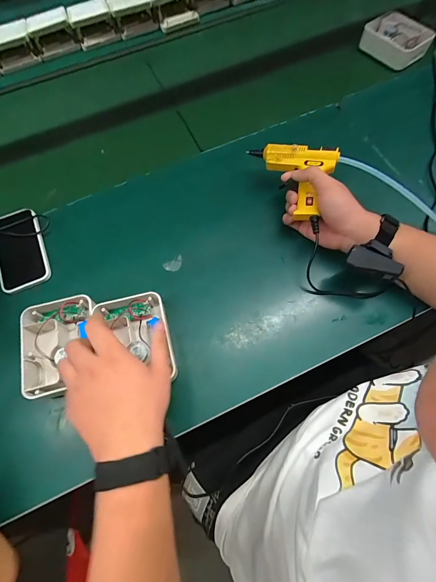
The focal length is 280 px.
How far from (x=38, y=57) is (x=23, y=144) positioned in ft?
0.85

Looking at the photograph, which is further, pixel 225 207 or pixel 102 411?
pixel 225 207

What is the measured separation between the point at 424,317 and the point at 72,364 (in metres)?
0.48

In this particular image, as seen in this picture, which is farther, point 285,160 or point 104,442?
point 285,160

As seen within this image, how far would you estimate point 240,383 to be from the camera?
1.581ft

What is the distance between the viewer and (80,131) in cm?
64.0

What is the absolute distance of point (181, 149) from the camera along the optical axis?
74.7 centimetres

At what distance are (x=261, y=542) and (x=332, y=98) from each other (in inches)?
46.38

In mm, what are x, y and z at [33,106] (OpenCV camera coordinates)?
(-516, -516, 793)

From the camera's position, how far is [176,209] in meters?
0.51

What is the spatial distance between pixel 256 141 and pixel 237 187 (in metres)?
0.14

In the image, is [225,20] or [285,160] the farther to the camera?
[225,20]

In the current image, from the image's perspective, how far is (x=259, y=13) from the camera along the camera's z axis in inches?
29.92

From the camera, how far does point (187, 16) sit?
71.0cm

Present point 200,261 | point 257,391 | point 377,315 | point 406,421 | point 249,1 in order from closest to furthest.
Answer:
point 406,421
point 377,315
point 257,391
point 200,261
point 249,1

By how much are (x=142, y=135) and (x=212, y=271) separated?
1.434ft

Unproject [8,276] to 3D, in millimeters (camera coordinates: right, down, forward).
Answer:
(-339, -23, 459)

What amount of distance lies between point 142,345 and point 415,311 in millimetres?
401

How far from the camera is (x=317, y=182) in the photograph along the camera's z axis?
1.298 ft

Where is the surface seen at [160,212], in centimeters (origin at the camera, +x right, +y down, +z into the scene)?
(-10.3, -14.1, 51.1)

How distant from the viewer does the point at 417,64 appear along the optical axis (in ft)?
2.06

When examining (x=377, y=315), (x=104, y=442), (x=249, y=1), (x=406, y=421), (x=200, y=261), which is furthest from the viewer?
(x=249, y=1)

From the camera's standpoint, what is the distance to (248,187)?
50.6cm
